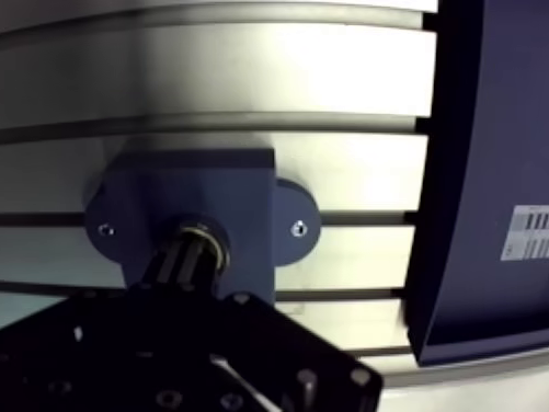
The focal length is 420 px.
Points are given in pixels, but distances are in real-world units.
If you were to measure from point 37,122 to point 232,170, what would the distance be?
4.12 inches

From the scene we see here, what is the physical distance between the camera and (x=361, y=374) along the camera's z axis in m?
0.096

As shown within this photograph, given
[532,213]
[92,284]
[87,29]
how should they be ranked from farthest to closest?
1. [92,284]
2. [532,213]
3. [87,29]

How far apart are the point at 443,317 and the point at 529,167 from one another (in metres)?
0.103

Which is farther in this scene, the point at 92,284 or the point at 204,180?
the point at 92,284

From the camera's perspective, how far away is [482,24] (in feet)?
0.450

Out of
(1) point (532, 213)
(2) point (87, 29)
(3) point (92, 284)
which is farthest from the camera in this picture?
(3) point (92, 284)

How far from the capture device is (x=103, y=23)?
0.555 ft

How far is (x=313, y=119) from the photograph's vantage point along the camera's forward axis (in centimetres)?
19.4

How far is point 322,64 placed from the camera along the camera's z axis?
17.6 cm

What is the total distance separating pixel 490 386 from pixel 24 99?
35.6 cm

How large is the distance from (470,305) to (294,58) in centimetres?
17.6

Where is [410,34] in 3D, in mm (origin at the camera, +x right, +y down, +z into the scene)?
(61, -76, 169)

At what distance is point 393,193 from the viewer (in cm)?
20.5

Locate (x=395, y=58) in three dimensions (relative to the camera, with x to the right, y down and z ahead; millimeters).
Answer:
(54, -66, 175)

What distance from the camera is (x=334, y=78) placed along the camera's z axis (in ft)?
0.586

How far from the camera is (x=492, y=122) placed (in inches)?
7.17

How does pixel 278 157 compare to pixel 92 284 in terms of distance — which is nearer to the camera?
pixel 278 157

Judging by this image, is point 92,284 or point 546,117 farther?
point 92,284

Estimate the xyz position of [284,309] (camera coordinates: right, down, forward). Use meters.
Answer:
(0.006, 0.060, 0.238)

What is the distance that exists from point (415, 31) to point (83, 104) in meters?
0.156

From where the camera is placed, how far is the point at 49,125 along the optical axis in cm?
19.1

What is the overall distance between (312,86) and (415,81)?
4.8cm
